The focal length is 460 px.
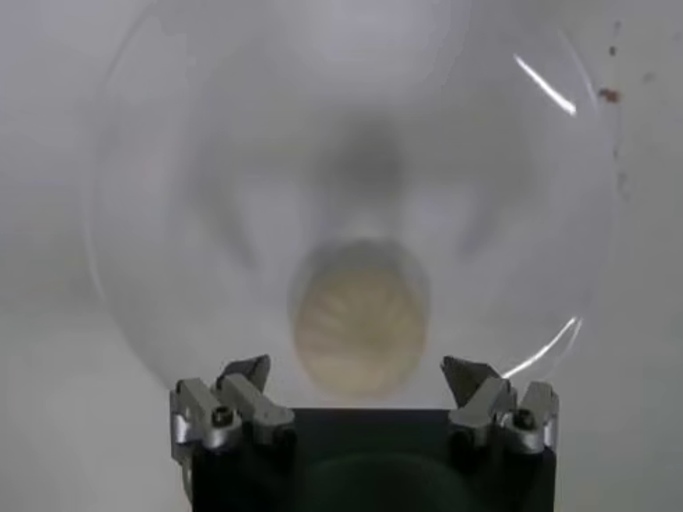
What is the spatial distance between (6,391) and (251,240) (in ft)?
0.579

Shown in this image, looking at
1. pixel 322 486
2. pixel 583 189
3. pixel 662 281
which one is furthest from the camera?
pixel 662 281

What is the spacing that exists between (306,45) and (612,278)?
25.4cm

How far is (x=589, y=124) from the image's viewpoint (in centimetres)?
28.8

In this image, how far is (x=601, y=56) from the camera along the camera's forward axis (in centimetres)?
30.9

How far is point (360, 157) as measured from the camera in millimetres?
288

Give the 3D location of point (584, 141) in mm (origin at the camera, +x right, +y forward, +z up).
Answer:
(152, 290, 72)

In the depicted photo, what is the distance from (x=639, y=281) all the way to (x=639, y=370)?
0.065 m

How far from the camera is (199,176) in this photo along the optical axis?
0.271m

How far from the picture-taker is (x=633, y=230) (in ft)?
1.045

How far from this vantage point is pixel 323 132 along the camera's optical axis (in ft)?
0.926

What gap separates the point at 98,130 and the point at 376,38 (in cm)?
16.9

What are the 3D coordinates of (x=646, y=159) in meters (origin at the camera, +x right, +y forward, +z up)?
(0.209, 0.317, 0.066)

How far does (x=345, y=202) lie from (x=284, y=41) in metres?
0.101

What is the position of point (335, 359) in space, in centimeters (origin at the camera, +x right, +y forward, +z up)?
(-0.4, 29.2, -6.6)

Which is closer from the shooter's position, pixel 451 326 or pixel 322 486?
pixel 322 486

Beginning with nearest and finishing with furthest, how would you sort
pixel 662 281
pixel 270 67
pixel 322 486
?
pixel 322 486, pixel 270 67, pixel 662 281

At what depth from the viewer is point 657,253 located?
0.323 metres

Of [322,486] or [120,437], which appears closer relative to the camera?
[322,486]

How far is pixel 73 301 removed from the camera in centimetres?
27.8

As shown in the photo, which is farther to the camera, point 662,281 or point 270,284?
point 662,281

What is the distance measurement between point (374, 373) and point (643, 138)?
0.796 ft

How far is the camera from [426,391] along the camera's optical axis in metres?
0.296
